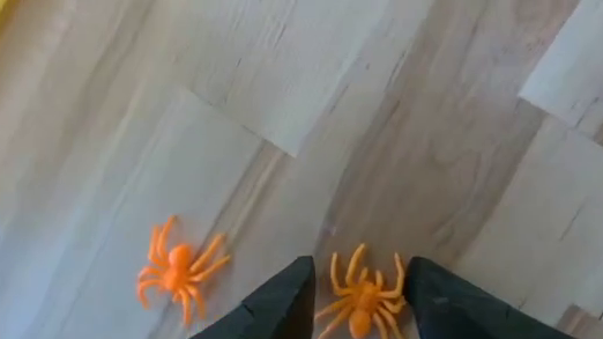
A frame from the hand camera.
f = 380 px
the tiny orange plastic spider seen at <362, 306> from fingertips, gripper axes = 0cm to the left / 0cm down / 1cm back.
